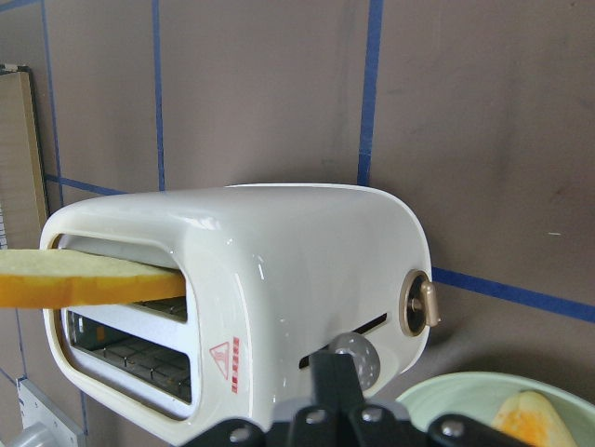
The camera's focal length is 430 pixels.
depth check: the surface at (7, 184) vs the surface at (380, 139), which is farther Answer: the surface at (7, 184)
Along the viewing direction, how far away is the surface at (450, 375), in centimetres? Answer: about 27.5 cm
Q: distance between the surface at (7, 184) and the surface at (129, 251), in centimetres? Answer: about 56.9 cm
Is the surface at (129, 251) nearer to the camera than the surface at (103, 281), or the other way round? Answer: the surface at (103, 281)
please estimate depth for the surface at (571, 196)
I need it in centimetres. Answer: about 23.9 cm
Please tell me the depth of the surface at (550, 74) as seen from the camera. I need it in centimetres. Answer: about 23.5 cm
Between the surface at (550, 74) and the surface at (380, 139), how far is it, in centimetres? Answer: about 10.8 cm
